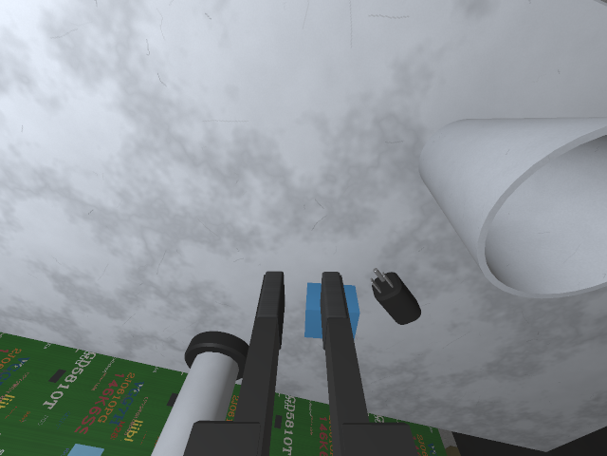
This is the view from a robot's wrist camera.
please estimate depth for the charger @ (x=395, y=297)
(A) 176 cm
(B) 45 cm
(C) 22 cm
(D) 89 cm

C

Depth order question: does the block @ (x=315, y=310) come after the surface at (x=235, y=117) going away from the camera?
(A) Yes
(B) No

A

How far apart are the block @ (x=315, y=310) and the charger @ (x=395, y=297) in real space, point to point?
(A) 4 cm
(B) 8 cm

B

